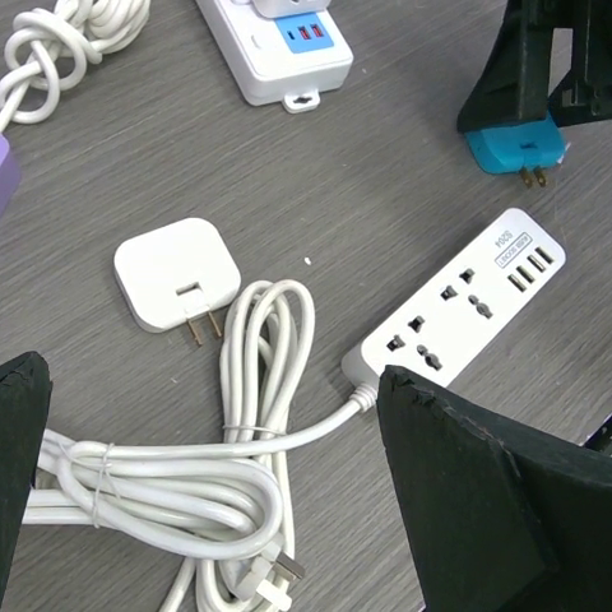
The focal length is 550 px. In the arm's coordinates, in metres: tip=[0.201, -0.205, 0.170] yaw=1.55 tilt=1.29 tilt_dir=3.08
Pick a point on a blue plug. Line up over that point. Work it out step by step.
Blue plug: at (523, 149)
Going straight down, the gripper lands at: (178, 447)
Offset right in the image ≈ 0.242 m
Offset up in the image ≈ 0.217 m
Image right, in the arm's axes = (cos(yaw), sin(yaw)) = (cos(1.55), sin(1.55)) = (0.021, 1.000)
Image up, in the arm's axes = (-sin(yaw), cos(yaw)) = (-1.000, 0.021)
Move = offset right × image right + offset up × image up = 0.242 × (0.021, 1.000) + 0.217 × (-1.000, 0.021) = (-0.212, 0.247) m
Target = tip + move = (0.201, -0.205) + (-0.212, 0.247) = (-0.011, 0.042) m
Length of the move = √((-0.212)² + 0.247²) = 0.326 m
Lined up already (within 0.02 m)? 0.326 ≥ 0.02, so no
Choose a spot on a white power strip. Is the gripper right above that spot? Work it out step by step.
White power strip: at (432, 337)
Going straight down, the gripper lands at: (178, 447)
Offset right in the image ≈ 0.143 m
Offset up in the image ≈ 0.065 m
Image right, in the arm's axes = (cos(yaw), sin(yaw)) = (cos(1.55), sin(1.55)) = (0.021, 1.000)
Image up, in the arm's axes = (-sin(yaw), cos(yaw)) = (-1.000, 0.021)
Move = offset right × image right + offset up × image up = 0.143 × (0.021, 1.000) + 0.065 × (-1.000, 0.021) = (-0.062, 0.144) m
Target = tip + move = (0.201, -0.205) + (-0.062, 0.144) = (0.139, -0.061) m
Length of the move = √((-0.062)² + 0.144²) = 0.157 m
Lined up (within 0.02 m)? 0.157 ≥ 0.02, so no
